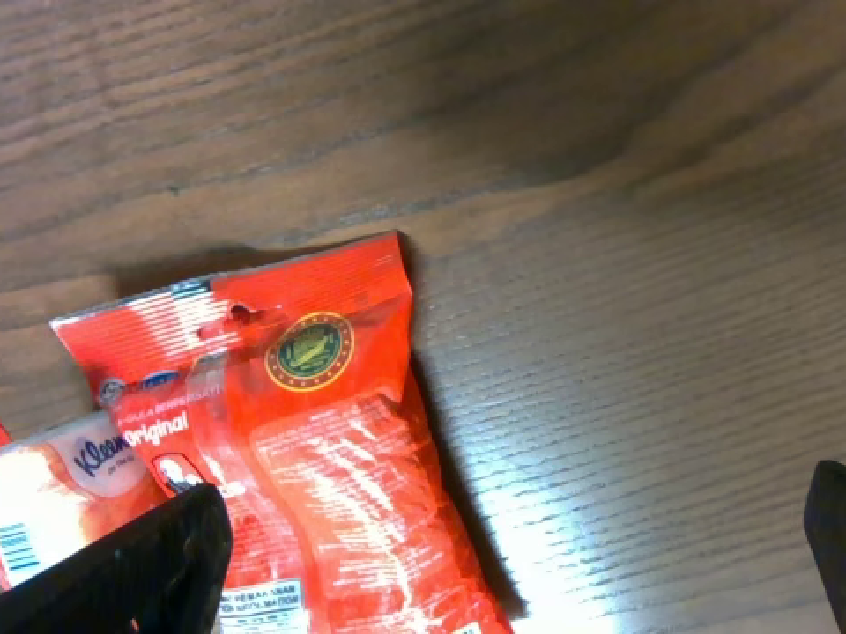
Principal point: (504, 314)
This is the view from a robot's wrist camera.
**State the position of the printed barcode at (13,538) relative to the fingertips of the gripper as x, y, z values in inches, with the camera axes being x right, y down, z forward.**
-5.5, 1.1, 2.6

